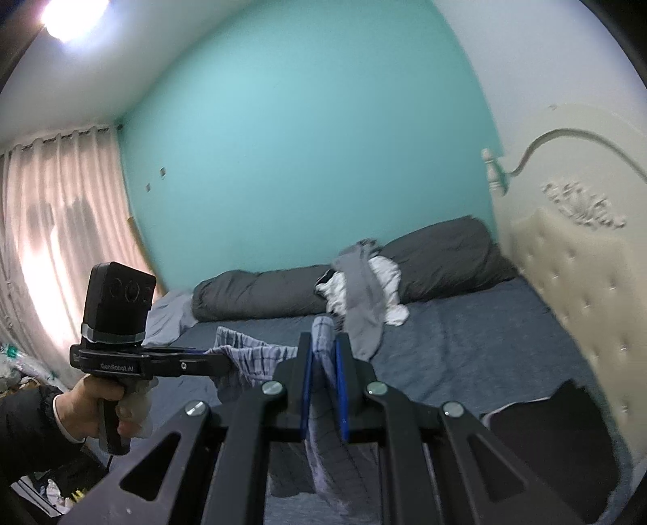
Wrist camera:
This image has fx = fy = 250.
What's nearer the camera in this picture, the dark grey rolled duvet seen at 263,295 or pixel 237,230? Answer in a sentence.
Of the two, the dark grey rolled duvet seen at 263,295 and pixel 237,230, the one nearest the camera is the dark grey rolled duvet seen at 263,295.
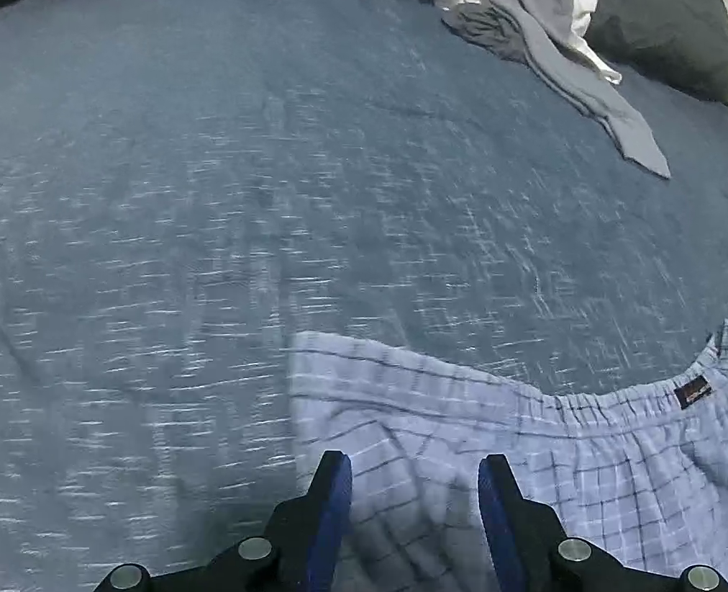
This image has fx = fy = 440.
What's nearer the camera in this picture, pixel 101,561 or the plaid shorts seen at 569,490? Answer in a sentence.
Of the two, pixel 101,561 and the plaid shorts seen at 569,490, the one nearest the camera is pixel 101,561.
